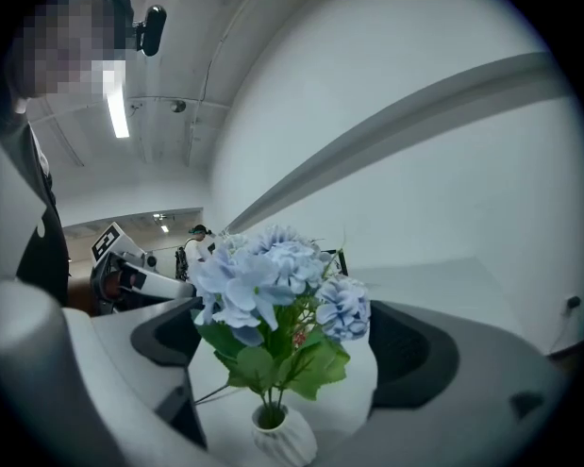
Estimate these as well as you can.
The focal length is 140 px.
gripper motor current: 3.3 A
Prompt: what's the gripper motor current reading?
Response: 3.3 A

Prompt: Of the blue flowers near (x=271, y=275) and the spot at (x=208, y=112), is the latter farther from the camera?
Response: yes

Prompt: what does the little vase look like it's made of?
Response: white ceramic, by the look of it

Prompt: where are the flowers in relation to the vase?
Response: the flowers are standing in the small white vase.

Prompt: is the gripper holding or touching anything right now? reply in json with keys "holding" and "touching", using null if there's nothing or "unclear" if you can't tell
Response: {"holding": null, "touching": "unclear"}

